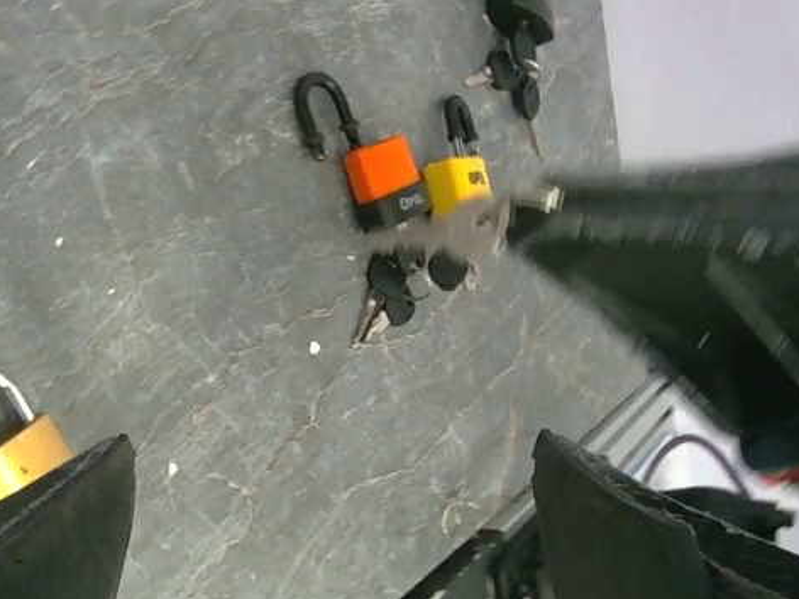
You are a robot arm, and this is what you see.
Query: If you're looking at the key at (500, 70) in the image and want to look at the orange padlock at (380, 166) next, which way do you shift your gaze, right or left?
[A] right [B] left
Result: [B]
Query: Tap the key at (500, 70) on its left side, camera view. Does the key at (500, 70) end up closer or farther, relative to the orange padlock?
[A] farther [B] closer
Result: [A]
